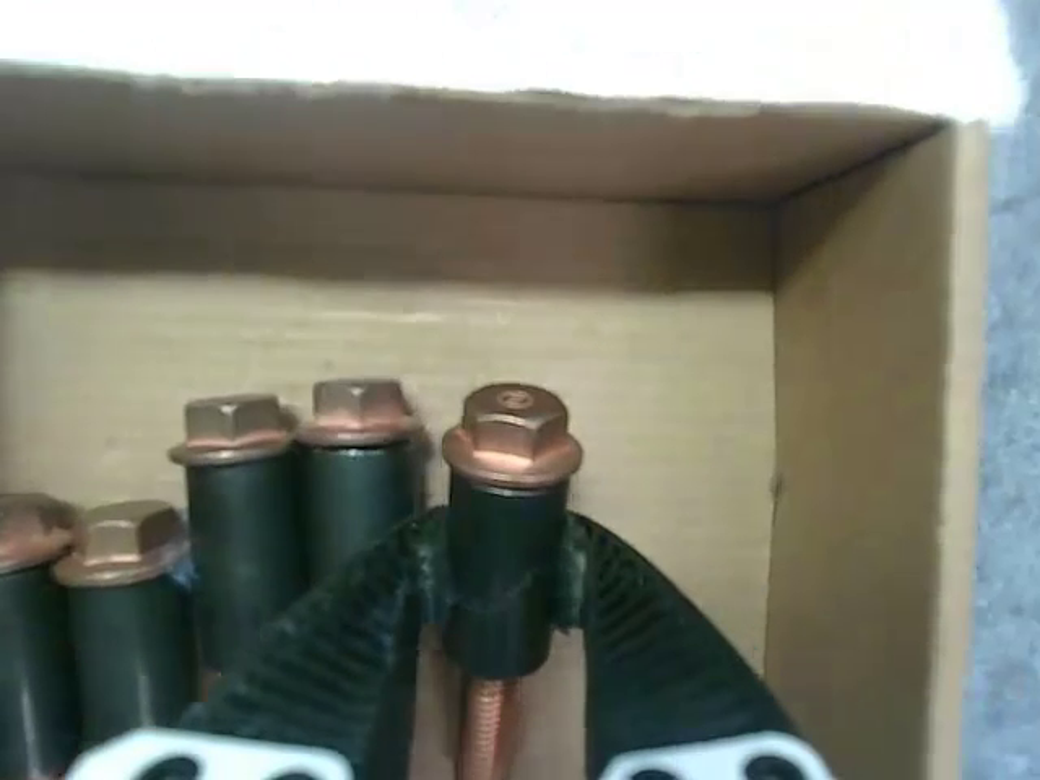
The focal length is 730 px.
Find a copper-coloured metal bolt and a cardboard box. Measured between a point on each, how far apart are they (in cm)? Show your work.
Copper-coloured metal bolt: at (229, 429), depth: about 11.4 cm
Cardboard box: at (741, 285), depth: about 13.6 cm
Offset in the image plane: about 8.9 cm
Depth offset = 13.6 - 11.4 = 2.2 cm
Total distance = sqrt(offset in the image plane^2 + depth offset^2) = sqrt(8.9^2 + 2.2^2) = 9.2 cm
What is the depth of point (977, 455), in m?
0.089
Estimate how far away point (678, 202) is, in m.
0.132
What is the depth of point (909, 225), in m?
0.095
